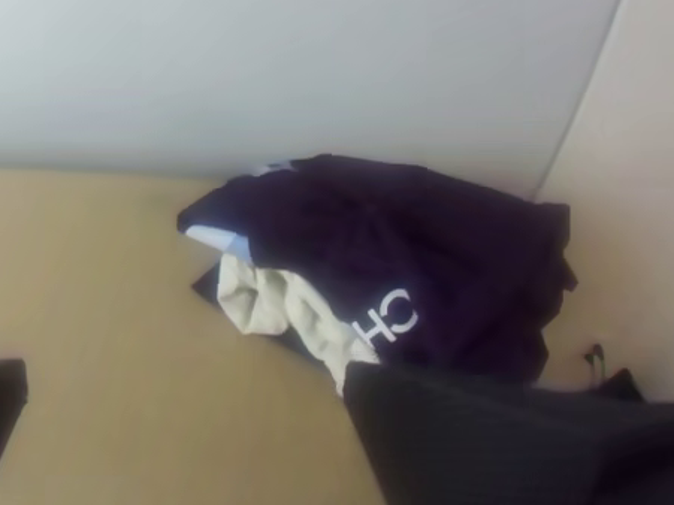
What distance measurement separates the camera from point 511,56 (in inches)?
25.27

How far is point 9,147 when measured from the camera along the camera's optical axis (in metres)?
0.57

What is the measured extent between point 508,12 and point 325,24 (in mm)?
250

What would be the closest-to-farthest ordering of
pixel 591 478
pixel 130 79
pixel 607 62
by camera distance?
pixel 591 478 → pixel 130 79 → pixel 607 62

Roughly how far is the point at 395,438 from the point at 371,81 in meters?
0.59

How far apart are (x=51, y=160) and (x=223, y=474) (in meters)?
0.49

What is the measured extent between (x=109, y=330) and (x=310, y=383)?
0.17 metres

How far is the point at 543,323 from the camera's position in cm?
33.7

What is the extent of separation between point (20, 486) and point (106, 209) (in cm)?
29.3

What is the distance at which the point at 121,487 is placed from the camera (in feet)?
0.97

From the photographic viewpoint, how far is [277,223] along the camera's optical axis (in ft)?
1.17

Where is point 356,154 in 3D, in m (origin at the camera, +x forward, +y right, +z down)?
(0.703, 0.030, -0.133)

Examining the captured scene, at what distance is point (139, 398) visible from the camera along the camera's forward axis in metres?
0.35

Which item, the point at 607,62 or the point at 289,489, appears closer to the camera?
the point at 289,489

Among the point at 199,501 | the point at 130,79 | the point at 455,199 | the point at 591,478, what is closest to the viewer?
the point at 591,478

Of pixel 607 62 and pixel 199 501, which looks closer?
pixel 199 501

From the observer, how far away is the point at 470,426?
0.236 ft

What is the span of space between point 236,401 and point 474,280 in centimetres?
19.5

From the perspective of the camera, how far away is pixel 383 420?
0.10 metres

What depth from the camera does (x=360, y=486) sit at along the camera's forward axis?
1.156ft

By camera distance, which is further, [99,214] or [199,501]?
[99,214]

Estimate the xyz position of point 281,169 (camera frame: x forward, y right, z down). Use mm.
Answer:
(421, -45, -69)

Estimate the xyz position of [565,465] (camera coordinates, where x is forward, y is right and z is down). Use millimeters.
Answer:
(54, 29, 25)
